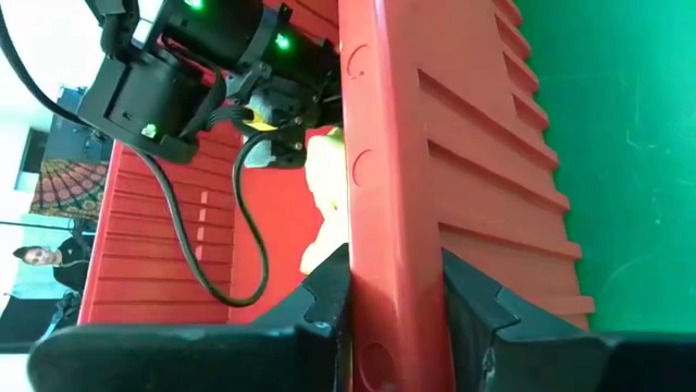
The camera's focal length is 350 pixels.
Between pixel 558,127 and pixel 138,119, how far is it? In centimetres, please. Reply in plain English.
24.9 cm
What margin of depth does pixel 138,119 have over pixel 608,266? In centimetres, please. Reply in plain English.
Pixel 138,119 is 3.1 cm farther back.
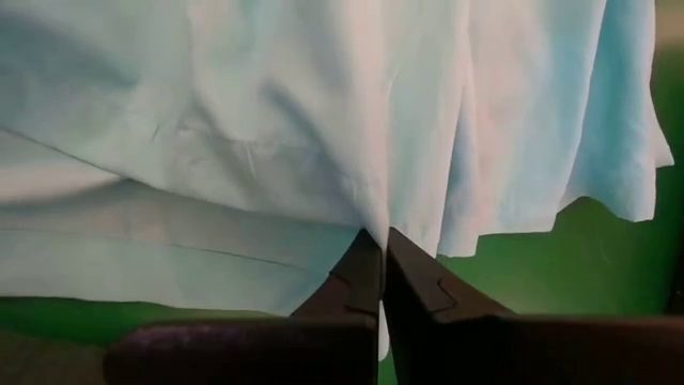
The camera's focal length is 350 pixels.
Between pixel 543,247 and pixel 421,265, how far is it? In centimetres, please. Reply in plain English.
23.0 cm
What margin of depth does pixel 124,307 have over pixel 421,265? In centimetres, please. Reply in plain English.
Pixel 124,307 is 6.1 cm farther back.
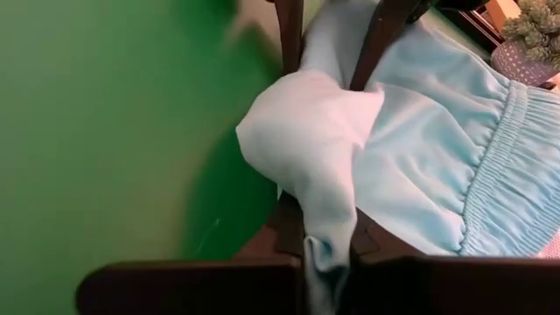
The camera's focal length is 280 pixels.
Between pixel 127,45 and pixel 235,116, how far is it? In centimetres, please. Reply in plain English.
6.3 cm
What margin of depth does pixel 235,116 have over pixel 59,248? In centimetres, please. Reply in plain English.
Pixel 235,116 is 6.2 cm farther back.
